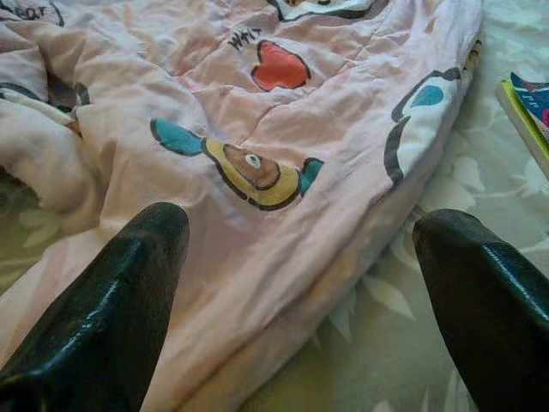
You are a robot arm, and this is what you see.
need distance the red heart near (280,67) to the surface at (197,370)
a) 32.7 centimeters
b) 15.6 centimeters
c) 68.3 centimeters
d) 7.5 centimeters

a) 32.7 centimeters

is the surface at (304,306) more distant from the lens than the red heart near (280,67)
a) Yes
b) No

b) No

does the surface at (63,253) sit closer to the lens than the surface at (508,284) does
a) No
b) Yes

a) No

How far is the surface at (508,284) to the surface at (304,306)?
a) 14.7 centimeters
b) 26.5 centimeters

a) 14.7 centimeters

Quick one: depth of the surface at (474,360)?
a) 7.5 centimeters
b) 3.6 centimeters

a) 7.5 centimeters

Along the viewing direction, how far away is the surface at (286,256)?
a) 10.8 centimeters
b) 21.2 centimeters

b) 21.2 centimeters

